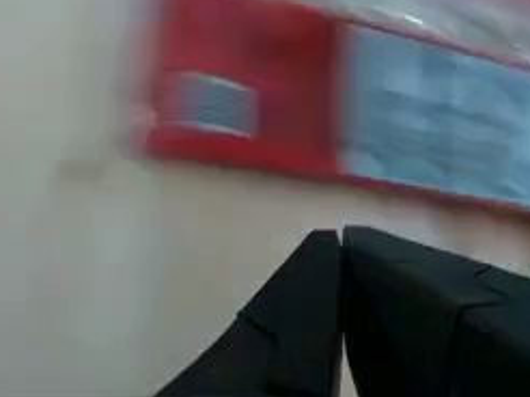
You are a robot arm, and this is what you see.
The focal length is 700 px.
required jaw opening for the barcode at (216, 100): 2 cm
depth of the barcode at (216, 100): 17 cm
